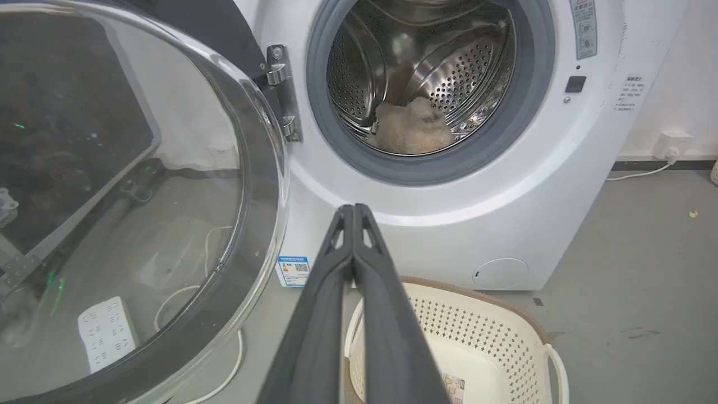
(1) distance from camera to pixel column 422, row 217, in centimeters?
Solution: 52.7
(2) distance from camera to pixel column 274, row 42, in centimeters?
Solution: 37.1
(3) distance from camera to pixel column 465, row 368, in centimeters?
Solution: 52.7
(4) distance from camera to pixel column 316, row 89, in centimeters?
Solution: 40.4
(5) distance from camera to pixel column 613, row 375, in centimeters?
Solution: 49.8
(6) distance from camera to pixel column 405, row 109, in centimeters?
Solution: 64.3
